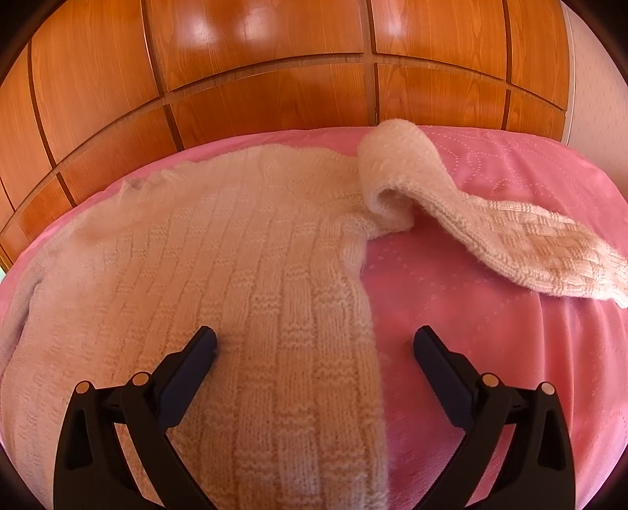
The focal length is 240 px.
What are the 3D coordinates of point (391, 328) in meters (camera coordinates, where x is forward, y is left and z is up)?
(0.121, -0.041, -0.034)

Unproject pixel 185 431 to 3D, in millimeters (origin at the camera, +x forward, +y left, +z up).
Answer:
(86, 64, -83)

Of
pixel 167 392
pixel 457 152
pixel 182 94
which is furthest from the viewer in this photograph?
pixel 182 94

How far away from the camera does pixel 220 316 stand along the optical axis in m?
0.13

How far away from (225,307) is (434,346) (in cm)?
11.4

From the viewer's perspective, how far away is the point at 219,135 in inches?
15.57

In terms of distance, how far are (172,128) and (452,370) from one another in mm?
536

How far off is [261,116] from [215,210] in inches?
11.65

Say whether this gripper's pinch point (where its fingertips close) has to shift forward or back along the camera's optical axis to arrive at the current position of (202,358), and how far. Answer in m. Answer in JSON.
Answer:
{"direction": "back", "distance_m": 0.030}

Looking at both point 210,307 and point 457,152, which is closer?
point 210,307

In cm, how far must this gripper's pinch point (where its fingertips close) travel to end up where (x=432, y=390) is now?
7.0

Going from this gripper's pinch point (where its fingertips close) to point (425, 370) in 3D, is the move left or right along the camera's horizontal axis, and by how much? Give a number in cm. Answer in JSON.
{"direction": "right", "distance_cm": 5.0}

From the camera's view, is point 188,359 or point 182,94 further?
point 182,94

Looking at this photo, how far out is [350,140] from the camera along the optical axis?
1.020 ft

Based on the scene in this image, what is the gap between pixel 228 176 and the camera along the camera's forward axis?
0.23m

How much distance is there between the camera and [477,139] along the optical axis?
0.29 meters

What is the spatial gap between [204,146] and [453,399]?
1.589 feet

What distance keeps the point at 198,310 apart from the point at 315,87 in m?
0.42

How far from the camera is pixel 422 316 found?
0.402ft

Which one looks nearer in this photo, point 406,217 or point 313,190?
point 406,217

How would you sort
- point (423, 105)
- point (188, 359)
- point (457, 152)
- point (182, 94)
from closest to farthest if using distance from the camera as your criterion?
1. point (188, 359)
2. point (457, 152)
3. point (182, 94)
4. point (423, 105)

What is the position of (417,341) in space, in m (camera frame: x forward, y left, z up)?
(0.105, -0.050, -0.037)

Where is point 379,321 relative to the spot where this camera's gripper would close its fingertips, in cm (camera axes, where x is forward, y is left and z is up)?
(-0.4, -3.4, 0.6)

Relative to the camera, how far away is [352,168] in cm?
21.0

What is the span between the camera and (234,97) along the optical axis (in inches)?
13.68

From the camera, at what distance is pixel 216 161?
260 mm

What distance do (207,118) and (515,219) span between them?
1.634ft
